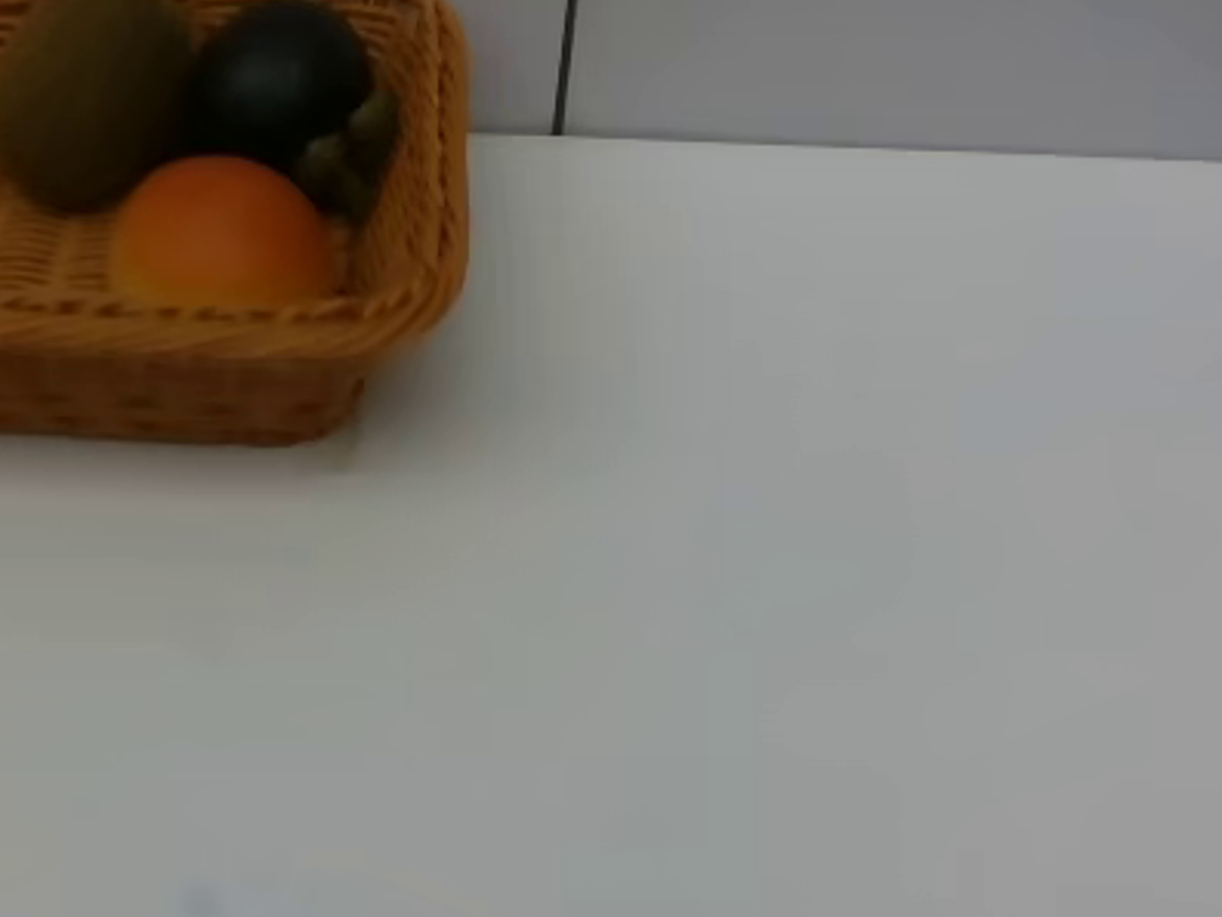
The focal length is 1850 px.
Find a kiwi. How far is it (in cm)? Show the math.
Pixel: (87, 91)
Edges: (10, 180), (170, 0)
Size in the image = √((170 - 10)² + (180 - 0)²) = 241 px
Actual size ≈ 8.0 cm
Distance from the camera = focal length · actual size / size in the image = 1850 · 8.0 / 241 = 61.4 cm
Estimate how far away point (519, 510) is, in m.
0.564
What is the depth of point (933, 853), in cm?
47.4
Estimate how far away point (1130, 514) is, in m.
0.566
